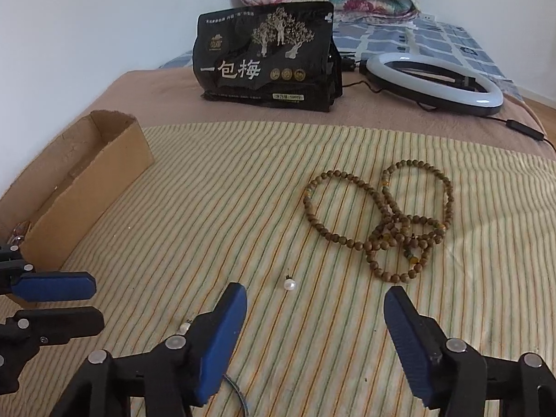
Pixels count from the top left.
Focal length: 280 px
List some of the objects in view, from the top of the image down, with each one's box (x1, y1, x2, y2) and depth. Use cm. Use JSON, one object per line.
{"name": "black snack bag", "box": [193, 2, 342, 112], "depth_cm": 34.0}
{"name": "white ring light", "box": [366, 53, 503, 115], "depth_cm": 34.2}
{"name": "brown wooden bead necklace", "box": [303, 159, 454, 283], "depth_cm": 21.1}

